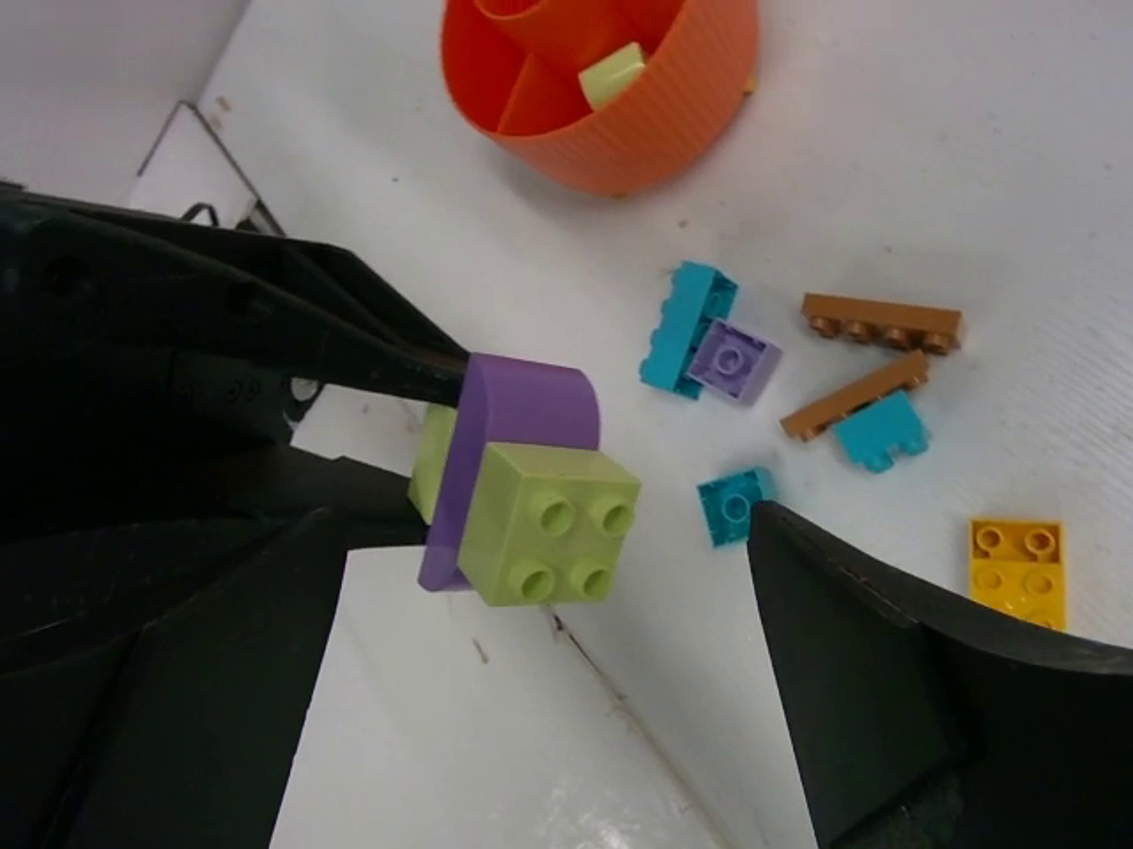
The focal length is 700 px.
Could you tell me the width of the purple brick at 733,361? The real-world width of the purple brick at 733,361 is close to 1.4 in.
Give me the direct distance from the purple brick at 733,361 to the orange dish at 670,98. The distance of the purple brick at 733,361 from the orange dish at 670,98 is about 4.9 in.
